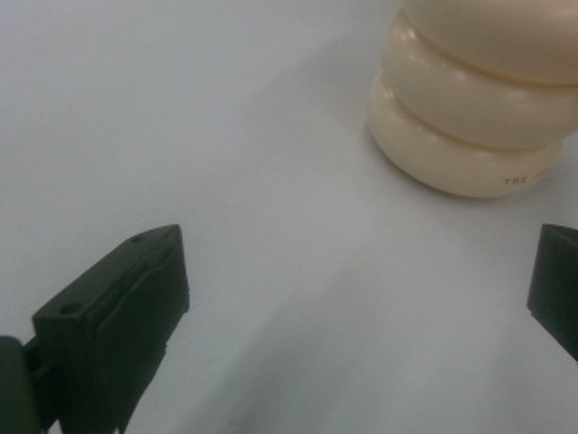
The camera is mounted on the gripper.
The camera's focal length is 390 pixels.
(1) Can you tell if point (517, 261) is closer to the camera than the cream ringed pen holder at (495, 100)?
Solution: no
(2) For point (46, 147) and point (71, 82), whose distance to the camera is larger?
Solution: point (71, 82)
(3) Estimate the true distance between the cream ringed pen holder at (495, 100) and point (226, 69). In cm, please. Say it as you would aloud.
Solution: sixteen centimetres
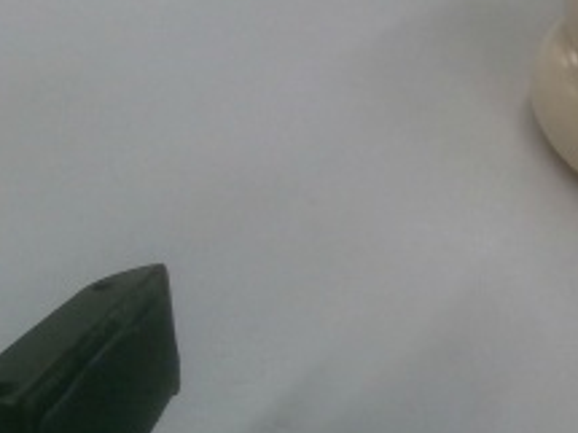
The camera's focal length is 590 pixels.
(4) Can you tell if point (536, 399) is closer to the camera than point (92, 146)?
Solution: yes
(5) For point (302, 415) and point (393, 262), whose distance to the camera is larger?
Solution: point (393, 262)
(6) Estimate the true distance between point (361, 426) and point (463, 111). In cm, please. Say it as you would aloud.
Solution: thirteen centimetres
